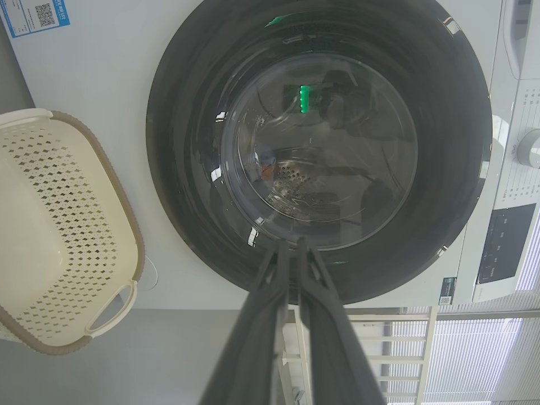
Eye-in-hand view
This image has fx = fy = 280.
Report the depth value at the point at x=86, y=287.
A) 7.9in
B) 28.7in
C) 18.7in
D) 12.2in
C
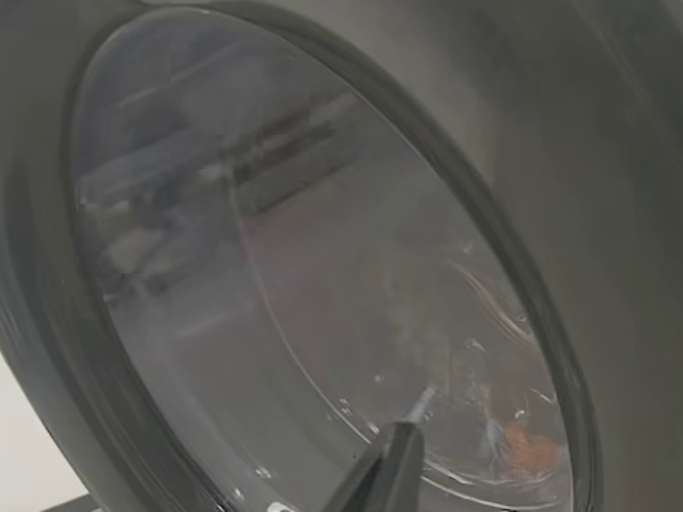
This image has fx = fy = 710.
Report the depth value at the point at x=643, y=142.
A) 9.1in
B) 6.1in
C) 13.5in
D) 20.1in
B
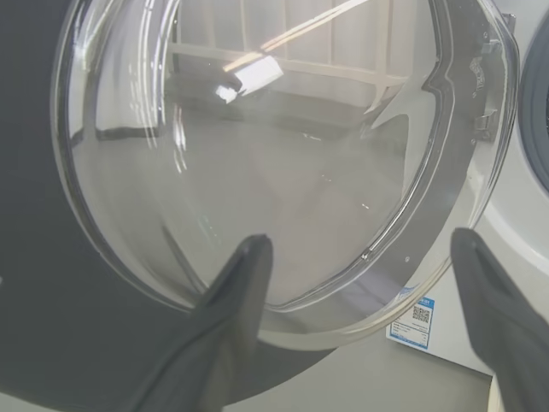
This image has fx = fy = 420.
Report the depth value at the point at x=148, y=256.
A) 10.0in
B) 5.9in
A
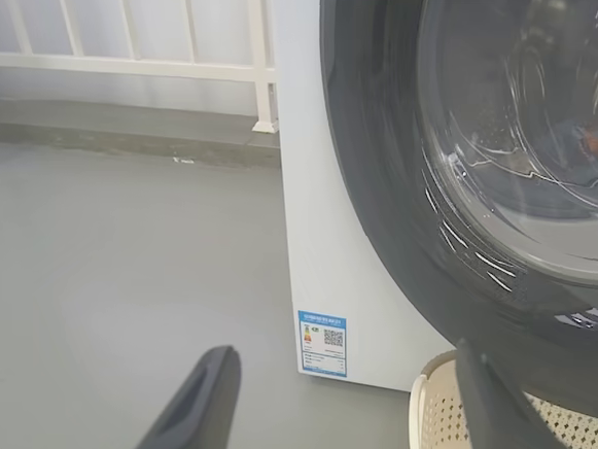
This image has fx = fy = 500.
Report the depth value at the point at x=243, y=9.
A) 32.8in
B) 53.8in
B
